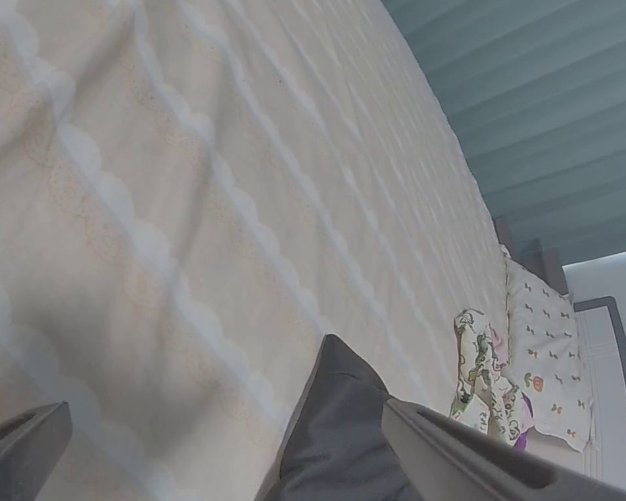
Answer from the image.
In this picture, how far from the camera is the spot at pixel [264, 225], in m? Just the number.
0.231

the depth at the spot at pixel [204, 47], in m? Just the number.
0.219

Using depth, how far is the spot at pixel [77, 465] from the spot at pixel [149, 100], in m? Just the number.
0.190

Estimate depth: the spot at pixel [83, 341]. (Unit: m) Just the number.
0.118

